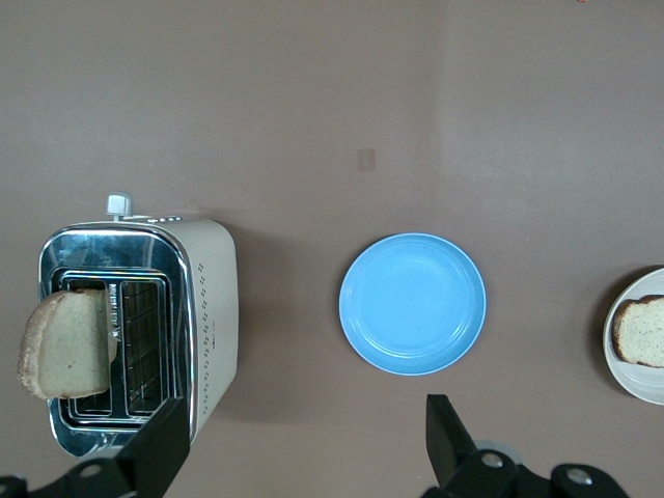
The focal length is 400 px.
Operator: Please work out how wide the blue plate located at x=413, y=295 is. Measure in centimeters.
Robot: 20.0 centimeters, roughly.
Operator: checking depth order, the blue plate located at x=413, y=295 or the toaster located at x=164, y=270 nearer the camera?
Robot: It's the toaster.
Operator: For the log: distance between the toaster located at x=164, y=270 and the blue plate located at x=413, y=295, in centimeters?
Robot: The distance is about 32.8 centimeters.
